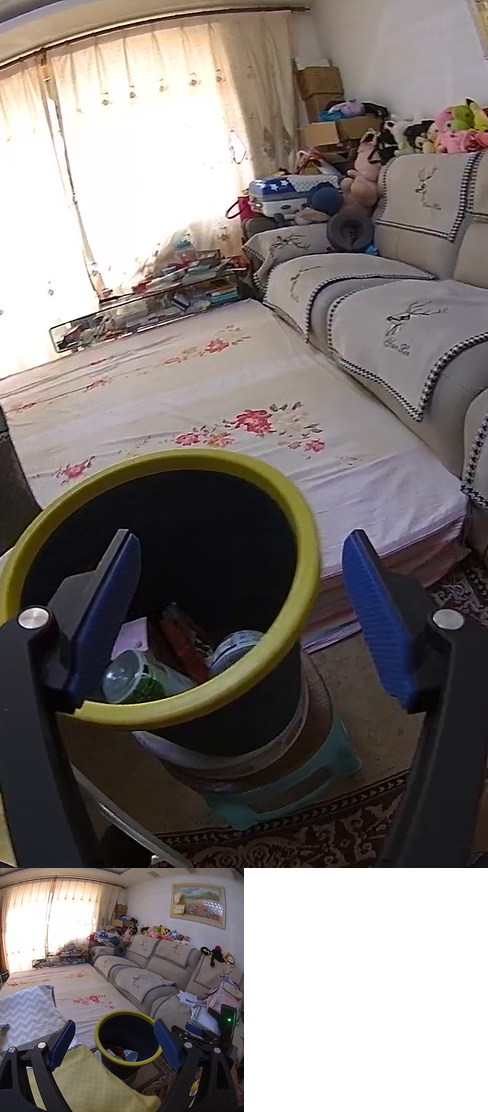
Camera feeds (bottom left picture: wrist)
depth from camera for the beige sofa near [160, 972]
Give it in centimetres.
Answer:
159.2 centimetres
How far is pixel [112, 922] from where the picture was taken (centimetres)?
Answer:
266.6 centimetres
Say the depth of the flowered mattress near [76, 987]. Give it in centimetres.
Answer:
147.5 centimetres
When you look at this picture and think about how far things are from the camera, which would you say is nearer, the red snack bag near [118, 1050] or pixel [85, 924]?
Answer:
the red snack bag near [118, 1050]
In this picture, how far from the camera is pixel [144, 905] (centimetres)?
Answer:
202.8 centimetres
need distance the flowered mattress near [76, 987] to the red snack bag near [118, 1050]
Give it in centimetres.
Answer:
124.2 centimetres
